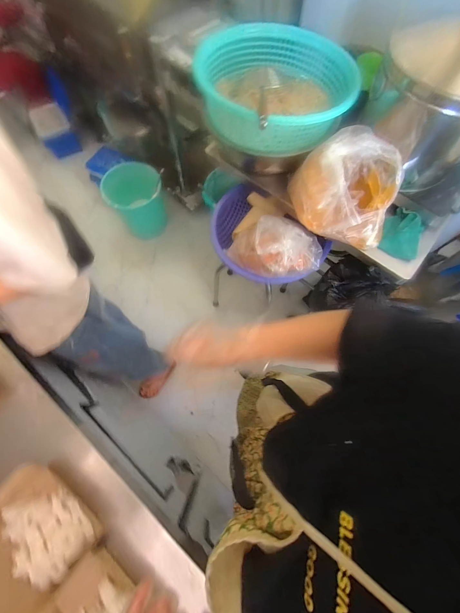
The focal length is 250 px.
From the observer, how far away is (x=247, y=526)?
0.237 metres

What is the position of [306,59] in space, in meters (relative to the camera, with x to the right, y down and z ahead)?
(0.229, -0.743, 0.742)

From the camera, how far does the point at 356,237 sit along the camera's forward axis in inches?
26.73

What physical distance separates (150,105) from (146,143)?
187mm

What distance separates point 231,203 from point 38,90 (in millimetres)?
1896

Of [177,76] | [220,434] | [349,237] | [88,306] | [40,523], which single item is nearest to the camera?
[40,523]

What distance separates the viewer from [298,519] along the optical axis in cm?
20.0

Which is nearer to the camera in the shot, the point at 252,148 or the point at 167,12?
the point at 252,148

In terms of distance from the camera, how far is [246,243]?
0.765 metres

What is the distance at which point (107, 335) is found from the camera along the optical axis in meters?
0.717

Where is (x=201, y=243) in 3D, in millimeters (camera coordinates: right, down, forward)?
(-173, -385, 1517)

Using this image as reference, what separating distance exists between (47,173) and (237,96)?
56.83 inches

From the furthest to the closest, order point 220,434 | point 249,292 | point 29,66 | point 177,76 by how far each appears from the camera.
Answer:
point 29,66, point 249,292, point 220,434, point 177,76

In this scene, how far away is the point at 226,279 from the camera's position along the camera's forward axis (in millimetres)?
1460

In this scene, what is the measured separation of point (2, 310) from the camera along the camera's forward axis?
18.38 inches

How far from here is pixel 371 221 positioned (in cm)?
66.7

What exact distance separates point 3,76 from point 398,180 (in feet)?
7.935

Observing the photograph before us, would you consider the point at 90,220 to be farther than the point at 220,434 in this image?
Yes

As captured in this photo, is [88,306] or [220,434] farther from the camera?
[220,434]

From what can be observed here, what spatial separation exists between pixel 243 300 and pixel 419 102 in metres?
1.059

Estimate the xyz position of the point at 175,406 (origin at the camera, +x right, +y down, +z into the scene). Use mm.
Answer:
(-272, 498, 1228)

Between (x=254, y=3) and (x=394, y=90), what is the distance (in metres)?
0.794

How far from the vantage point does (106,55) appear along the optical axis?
1.370m
